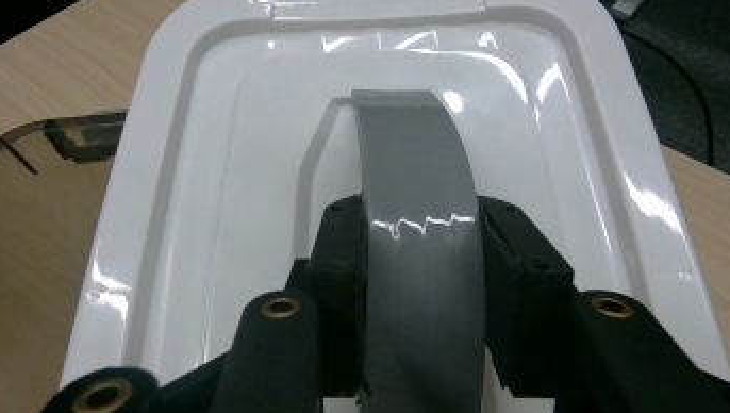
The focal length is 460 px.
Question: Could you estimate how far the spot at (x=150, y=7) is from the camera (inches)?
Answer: 20 inches

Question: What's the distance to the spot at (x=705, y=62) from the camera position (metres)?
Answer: 1.39 metres

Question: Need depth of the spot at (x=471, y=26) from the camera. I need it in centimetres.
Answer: 16 centimetres

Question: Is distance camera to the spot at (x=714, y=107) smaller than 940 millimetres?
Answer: no

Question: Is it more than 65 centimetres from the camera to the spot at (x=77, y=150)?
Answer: no

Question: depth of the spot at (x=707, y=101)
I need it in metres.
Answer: 1.31 metres

